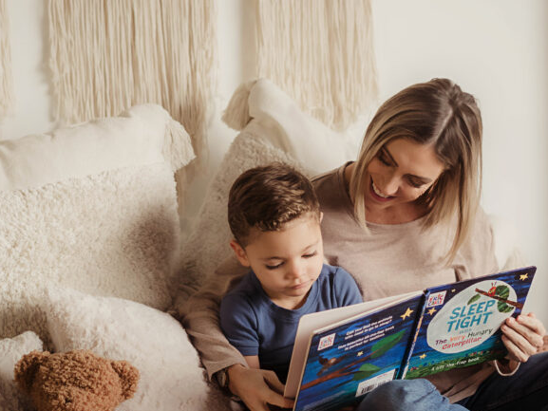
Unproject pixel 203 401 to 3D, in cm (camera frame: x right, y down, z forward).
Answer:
(-12, 33, 151)

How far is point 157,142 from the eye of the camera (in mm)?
1844

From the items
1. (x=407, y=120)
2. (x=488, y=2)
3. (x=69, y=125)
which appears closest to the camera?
(x=407, y=120)

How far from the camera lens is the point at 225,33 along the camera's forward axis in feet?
6.89

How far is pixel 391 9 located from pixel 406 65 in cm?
14

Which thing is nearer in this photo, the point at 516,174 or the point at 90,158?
the point at 90,158

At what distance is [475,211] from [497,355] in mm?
291

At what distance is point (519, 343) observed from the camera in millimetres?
1547

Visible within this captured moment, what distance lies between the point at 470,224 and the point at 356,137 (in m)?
0.56

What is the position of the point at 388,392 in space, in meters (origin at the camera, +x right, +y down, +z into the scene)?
(0.18, 0.30, 1.42)

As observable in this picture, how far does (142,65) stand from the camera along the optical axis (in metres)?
2.00

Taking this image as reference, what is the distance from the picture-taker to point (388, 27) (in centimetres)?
225

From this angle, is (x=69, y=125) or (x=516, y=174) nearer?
(x=69, y=125)

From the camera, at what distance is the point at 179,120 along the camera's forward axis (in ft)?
6.69

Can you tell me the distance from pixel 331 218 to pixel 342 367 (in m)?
0.44

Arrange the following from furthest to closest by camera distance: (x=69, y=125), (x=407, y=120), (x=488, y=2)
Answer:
(x=488, y=2), (x=69, y=125), (x=407, y=120)

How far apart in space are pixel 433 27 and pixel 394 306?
1.15 meters

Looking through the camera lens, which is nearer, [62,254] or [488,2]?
[62,254]

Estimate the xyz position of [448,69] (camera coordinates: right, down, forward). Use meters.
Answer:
(0.45, -0.35, 2.34)

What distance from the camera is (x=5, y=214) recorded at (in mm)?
1645

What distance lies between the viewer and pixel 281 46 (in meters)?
2.11

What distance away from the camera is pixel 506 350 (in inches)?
62.2

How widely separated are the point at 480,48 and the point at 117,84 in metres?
0.97
